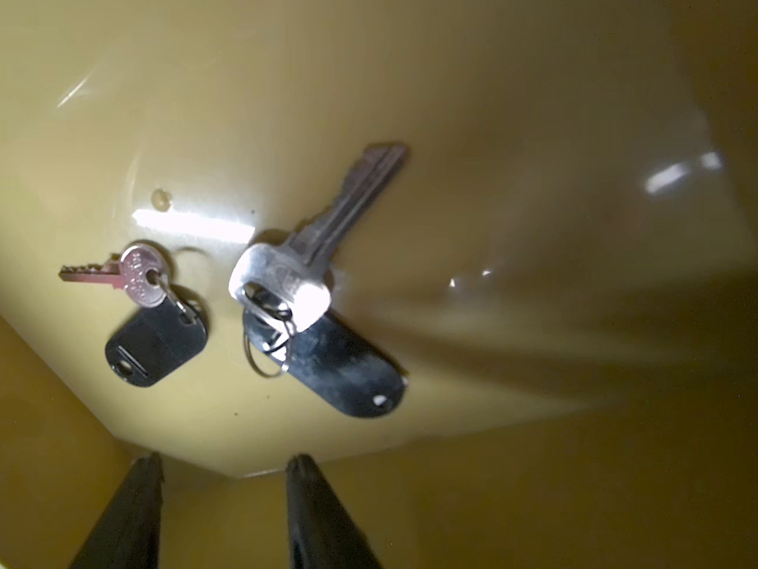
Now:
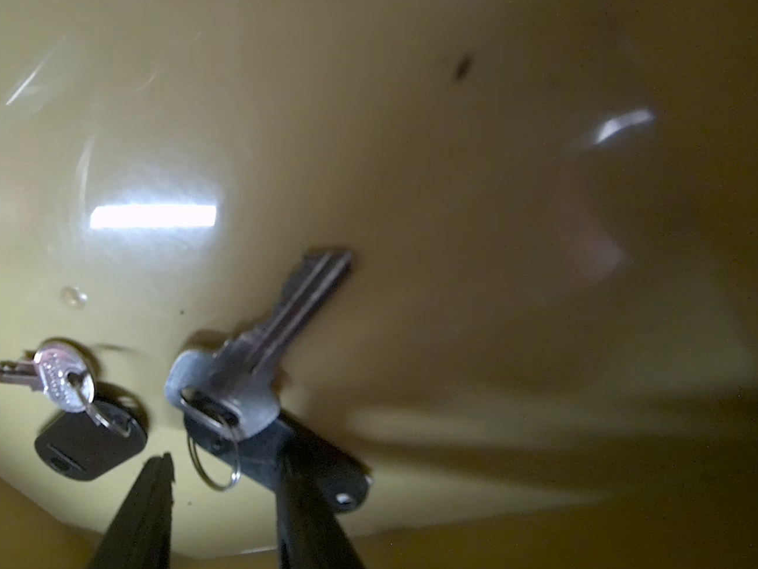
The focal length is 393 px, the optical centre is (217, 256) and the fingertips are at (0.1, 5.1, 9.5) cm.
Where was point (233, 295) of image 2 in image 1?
[297, 194]
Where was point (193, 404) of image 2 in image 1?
[254, 301]
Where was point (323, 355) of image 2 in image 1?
[370, 252]
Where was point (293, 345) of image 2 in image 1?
[347, 238]
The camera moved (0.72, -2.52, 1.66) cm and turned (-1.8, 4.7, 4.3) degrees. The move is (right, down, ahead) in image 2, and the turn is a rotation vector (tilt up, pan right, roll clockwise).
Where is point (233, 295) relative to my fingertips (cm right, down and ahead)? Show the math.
In image 1: (297, 194)
Lens distortion: small
Corrected for the turn = (297, 194) rotated by (1.8, -4.7, -4.3) degrees = (259, 178)
Parallax in y = 178 - 295 = -117 px
Pixels from centre = 178 - 256 = -78 px
Depth = (focal length * move down - pixels from centre * move ahead) / parallax = (393 * (-2.52) - (-78) * 1.66) / (-117) = (-990.36 - (-129.48)) / (-117) = -860.88 / (-117) = 7.4 cm
Right of the camera = (x - centre x) * depth / focal length = (233 - 217) * 7.4 / 393 = 0.3 cm
Down from the camera = (y - centre y) * depth / focal length = (295 - 256) * 7.4 / 393 = 0.7 cm
From the fingertips = (right, down, depth) - fingertips = (0.3, 0.7, 7.4) - (0.1, 5.1, 9.5) = (0.2, -4.4, -2.1) cm
Between the fingers? no
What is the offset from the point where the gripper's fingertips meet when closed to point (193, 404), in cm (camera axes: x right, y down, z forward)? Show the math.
In image 1: (254, 301)
Lens distortion: small
Corrected for the turn = (254, 301) rotated by (1.8, -4.7, -4.3) degrees = (224, 287)
Parallax in y = 287 - 404 = -117 px
Pixels from centre = 287 - 256 = 31 px
Depth = (focal length * move down - pixels from centre * move ahead) / parallax = (393 * (-2.52) - 31 * 1.66) / (-117) = (-990.36 - 51.46) / (-117) = -1041.82 / (-117) = 8.9 cm
Right of the camera ~ -0.5 cm
Down from the camera ~ 3.1 cm
From the fingertips = (right, down, depth) - fingertips = (-0.5, 3.1, 8.9) - (0.1, 5.1, 9.5) = (-0.6, -2.0, -0.6) cm
Between the fingers? no
